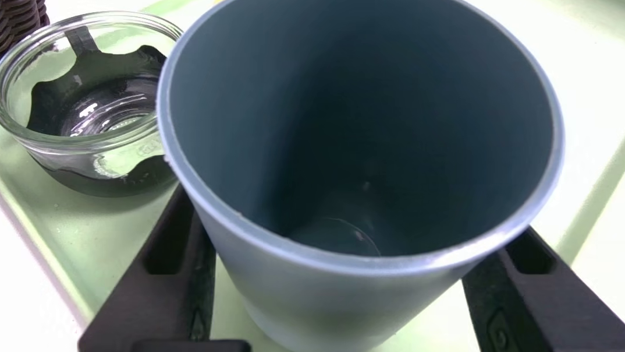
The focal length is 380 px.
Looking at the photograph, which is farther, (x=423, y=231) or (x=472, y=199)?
(x=423, y=231)

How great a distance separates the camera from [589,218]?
0.179 metres

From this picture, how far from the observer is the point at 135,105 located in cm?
18.4

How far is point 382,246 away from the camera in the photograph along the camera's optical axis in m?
0.129

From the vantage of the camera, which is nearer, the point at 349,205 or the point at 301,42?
the point at 301,42

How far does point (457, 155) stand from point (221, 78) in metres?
0.055

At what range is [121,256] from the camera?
6.03 inches

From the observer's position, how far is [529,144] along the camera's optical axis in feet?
0.206

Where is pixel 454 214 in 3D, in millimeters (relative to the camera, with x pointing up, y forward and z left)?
(-9, 89, -33)

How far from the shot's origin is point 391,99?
9.5 cm

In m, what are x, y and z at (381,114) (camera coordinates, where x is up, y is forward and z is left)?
(0.016, 0.100, -0.018)

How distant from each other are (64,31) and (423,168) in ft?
0.541

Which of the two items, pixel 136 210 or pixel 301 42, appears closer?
pixel 301 42

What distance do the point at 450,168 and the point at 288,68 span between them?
0.148 feet

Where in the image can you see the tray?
[597, 36]

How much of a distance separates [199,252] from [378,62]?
0.192 feet

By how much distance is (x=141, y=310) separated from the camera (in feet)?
0.195

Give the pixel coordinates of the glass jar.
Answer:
(80, 105)

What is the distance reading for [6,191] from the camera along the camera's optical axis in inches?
6.03
